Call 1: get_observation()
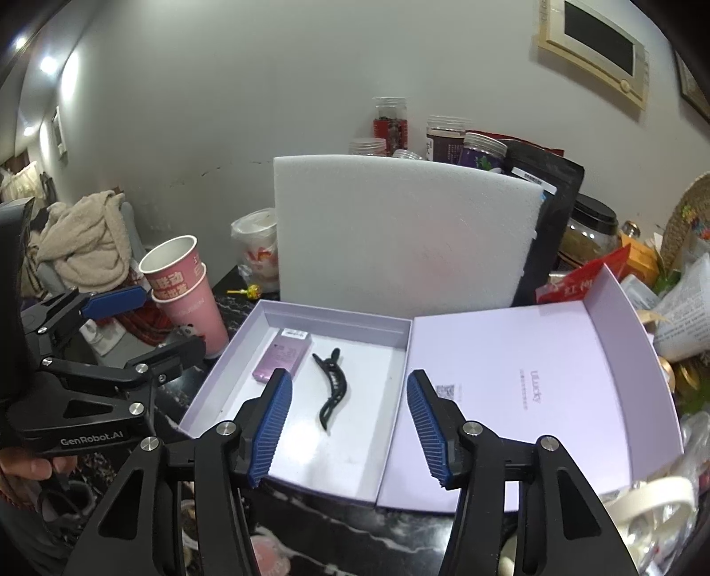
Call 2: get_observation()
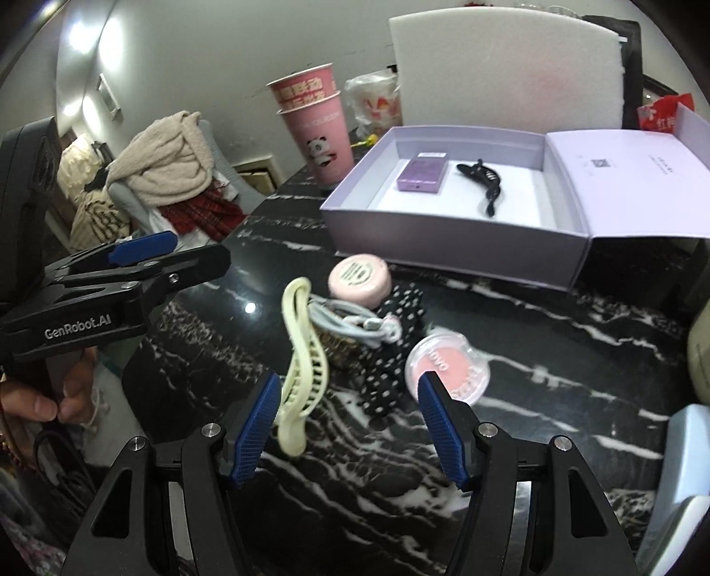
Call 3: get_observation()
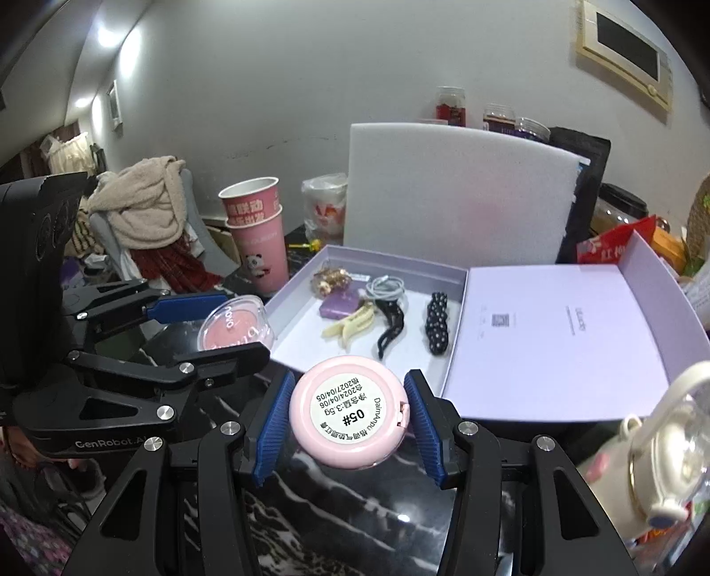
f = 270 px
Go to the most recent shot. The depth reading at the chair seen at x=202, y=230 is 91.7 centimeters.
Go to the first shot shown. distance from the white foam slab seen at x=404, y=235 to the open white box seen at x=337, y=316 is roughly 13.8 centimeters
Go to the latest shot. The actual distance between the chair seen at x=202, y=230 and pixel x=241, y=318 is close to 95.4 centimeters.
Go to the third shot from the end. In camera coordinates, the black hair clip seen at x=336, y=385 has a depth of 31.9 centimeters.
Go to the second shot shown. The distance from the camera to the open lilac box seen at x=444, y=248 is 20.5 centimeters.
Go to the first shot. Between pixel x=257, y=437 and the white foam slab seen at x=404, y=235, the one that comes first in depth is pixel x=257, y=437.
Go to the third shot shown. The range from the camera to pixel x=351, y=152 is 39.7 centimeters.
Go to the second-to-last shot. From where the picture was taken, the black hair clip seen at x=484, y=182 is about 26.3 centimeters away.
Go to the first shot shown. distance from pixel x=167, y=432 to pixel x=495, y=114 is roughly 69.5 centimeters
